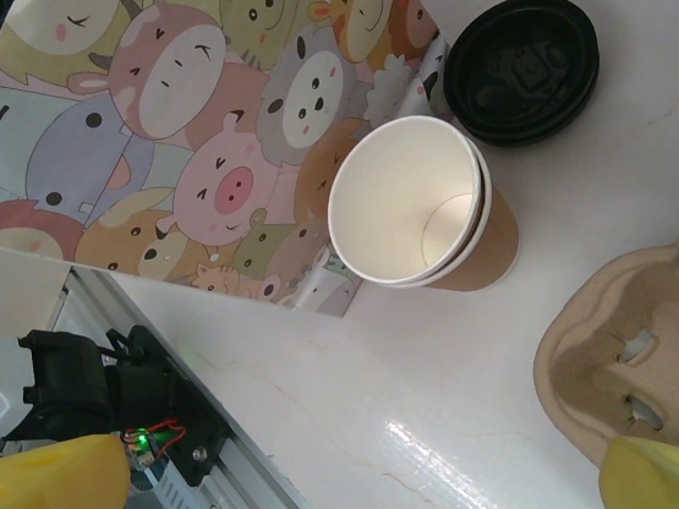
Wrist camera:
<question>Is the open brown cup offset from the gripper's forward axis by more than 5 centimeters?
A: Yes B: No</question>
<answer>B</answer>
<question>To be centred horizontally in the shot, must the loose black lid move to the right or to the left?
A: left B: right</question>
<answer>A</answer>
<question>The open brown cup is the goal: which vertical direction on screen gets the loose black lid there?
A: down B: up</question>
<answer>A</answer>
